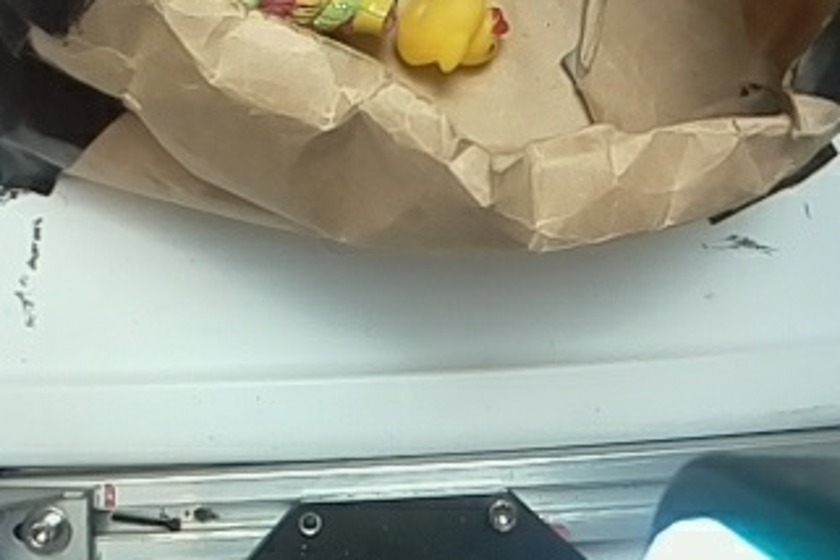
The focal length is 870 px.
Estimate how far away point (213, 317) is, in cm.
28.2
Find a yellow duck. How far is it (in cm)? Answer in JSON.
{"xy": [451, 27], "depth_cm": 28.0}
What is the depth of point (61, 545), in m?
0.273
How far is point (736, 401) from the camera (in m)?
0.275
